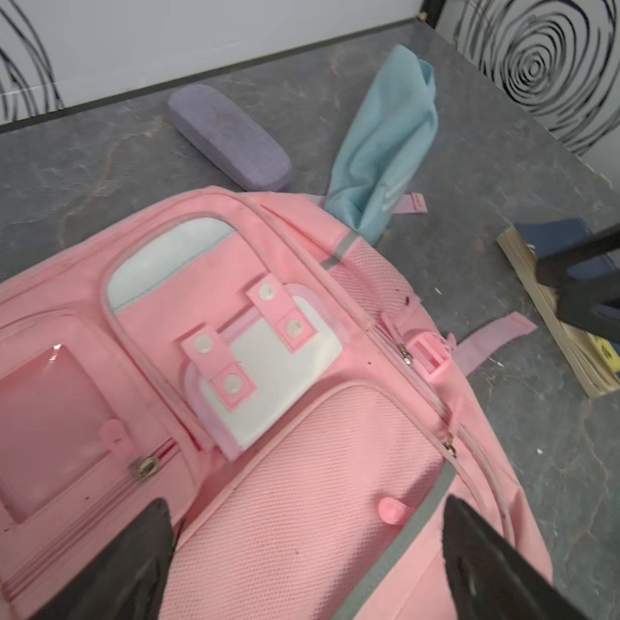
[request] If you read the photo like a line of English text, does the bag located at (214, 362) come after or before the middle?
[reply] before
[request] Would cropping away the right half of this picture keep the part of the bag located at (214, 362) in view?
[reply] yes
